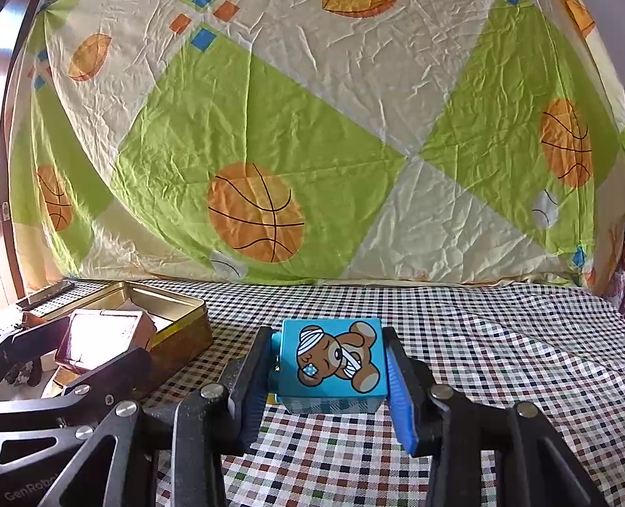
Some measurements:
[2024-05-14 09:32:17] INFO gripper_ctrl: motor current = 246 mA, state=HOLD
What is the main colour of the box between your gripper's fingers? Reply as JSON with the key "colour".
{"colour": "blue"}

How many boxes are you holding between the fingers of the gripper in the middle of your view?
I'm holding one box.

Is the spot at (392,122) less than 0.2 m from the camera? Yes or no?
no

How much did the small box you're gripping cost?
I can't tell what the box cost from the photo.

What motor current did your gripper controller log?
The logged motor current was 246 mA.

